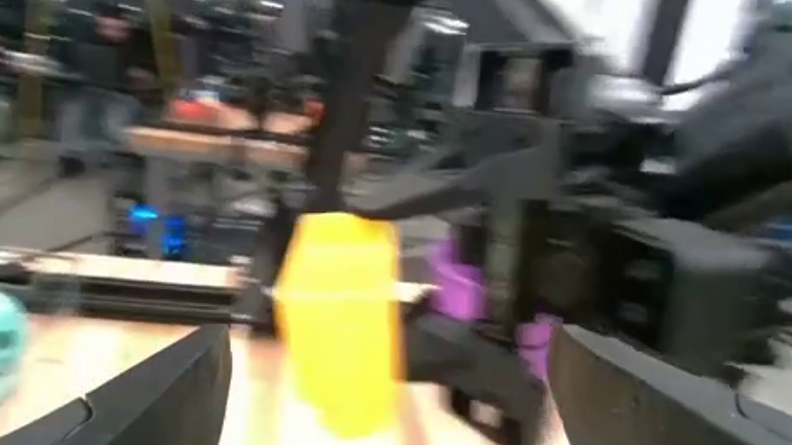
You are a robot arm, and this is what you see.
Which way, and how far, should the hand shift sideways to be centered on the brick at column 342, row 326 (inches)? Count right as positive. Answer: -0.4
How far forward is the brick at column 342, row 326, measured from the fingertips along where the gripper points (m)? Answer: 0.045
